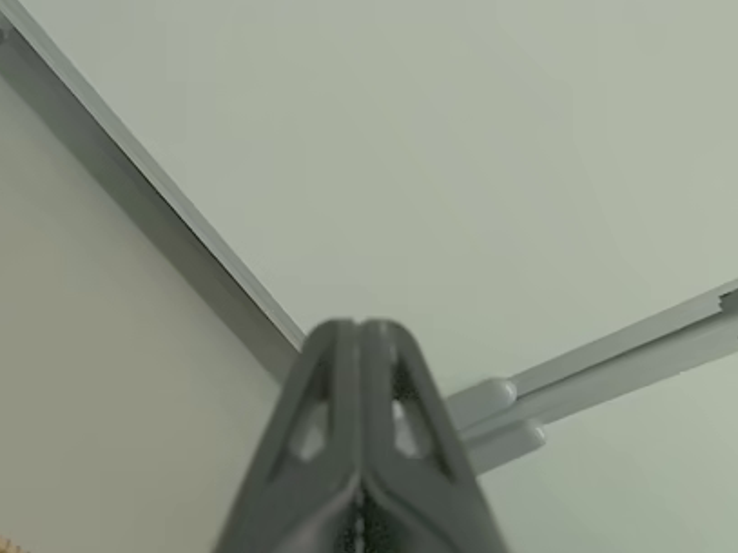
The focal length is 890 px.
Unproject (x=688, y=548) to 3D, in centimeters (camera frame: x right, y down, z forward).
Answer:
(38.1, 32.6, 106.5)

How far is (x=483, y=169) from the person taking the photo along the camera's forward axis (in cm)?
82.2

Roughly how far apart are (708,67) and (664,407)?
372 mm

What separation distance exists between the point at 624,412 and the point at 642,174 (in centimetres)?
28.4

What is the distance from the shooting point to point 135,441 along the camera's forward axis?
2.537ft

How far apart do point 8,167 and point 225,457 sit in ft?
1.12

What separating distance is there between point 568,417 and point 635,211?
258 millimetres

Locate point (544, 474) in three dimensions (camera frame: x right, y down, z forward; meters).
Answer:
(0.202, 0.227, 1.022)

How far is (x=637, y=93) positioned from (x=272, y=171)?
33.1 centimetres

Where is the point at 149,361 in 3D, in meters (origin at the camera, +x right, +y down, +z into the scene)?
(-0.208, 0.081, 0.836)

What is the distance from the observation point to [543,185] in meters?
0.82

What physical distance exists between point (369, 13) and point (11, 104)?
13.82 inches

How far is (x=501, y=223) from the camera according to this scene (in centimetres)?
85.1

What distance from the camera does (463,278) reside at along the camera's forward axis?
0.89 meters

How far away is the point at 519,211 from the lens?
0.84 meters

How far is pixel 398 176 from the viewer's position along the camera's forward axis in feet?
2.73

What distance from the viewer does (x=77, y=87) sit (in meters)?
0.81

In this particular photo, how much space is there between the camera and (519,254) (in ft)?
2.85
